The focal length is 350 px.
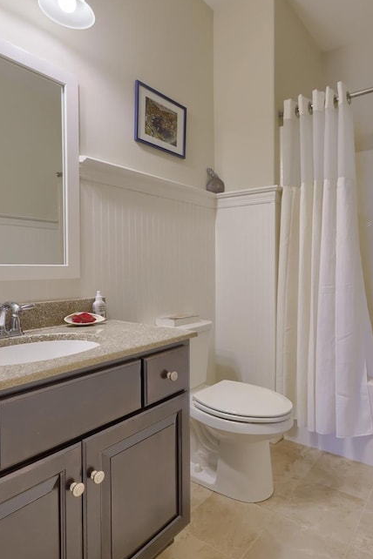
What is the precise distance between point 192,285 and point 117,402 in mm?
1135

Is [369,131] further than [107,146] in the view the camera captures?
Yes

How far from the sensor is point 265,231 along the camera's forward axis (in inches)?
80.1

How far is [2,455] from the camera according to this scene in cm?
76

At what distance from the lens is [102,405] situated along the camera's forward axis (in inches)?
37.6

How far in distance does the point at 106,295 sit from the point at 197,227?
0.76 m

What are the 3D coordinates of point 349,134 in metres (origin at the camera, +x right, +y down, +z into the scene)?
(0.86, -0.75, 1.77)

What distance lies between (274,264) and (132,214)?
854 millimetres

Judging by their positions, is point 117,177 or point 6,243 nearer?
point 6,243

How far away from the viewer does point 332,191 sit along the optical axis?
5.83ft

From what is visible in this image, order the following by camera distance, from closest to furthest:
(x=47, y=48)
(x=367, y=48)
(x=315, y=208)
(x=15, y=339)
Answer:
(x=15, y=339), (x=47, y=48), (x=315, y=208), (x=367, y=48)

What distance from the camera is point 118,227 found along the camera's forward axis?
5.45ft

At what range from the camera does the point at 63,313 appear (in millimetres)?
1412

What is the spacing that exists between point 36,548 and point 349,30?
3.17 metres

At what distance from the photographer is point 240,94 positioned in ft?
7.04

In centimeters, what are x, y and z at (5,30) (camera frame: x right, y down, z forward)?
(-62, -86, 132)

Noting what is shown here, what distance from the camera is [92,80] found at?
5.19 feet

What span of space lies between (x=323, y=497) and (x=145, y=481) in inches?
36.2

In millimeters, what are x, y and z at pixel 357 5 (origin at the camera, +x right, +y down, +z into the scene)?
(1080, -1711, 2155)

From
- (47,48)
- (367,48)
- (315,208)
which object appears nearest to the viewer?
(47,48)

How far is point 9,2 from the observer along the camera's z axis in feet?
4.35

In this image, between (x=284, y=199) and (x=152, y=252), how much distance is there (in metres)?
0.80

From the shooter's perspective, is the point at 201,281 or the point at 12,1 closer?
the point at 12,1
